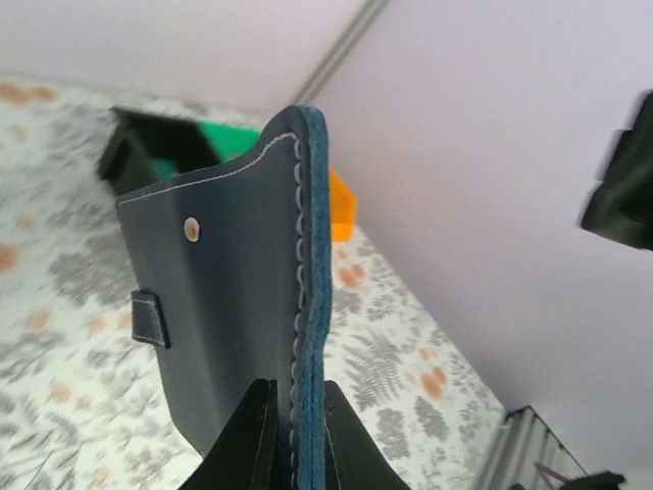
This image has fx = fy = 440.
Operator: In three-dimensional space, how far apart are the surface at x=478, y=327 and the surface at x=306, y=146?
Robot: Straight line: 32.7 inches.
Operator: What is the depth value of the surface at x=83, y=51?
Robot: The surface at x=83, y=51 sits about 21.1 inches away.
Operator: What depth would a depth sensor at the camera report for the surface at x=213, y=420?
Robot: It's about 5.5 inches away.
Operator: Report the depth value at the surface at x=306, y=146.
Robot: I'd estimate 2.4 inches.
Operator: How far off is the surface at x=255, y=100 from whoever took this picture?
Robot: 33.6 inches.
